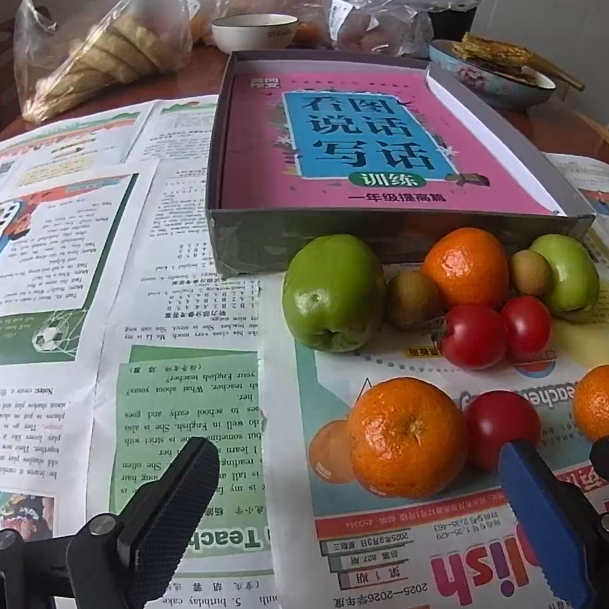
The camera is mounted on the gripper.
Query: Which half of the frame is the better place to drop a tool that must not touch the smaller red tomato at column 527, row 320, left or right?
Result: left
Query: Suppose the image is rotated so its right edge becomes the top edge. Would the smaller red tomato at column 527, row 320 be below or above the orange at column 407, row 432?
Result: above
